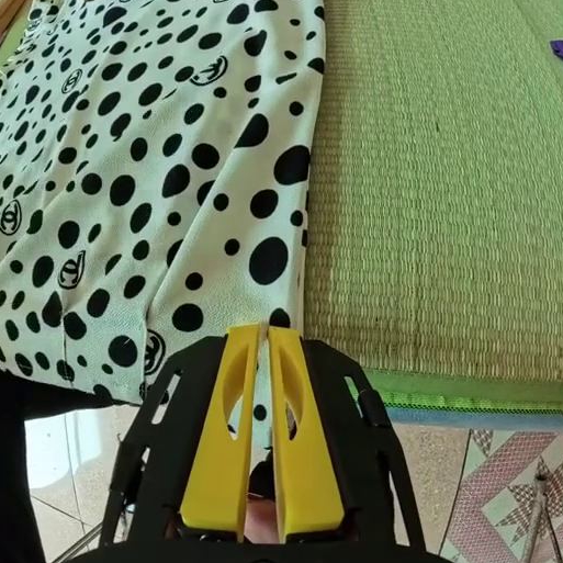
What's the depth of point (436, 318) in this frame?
15.0 centimeters.
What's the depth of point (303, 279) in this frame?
16.1 centimeters.
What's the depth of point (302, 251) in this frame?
16.0 centimeters.
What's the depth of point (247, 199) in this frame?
16.9 centimeters.
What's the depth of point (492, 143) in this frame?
16.2 centimeters.
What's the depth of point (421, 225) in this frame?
16.1 centimeters.
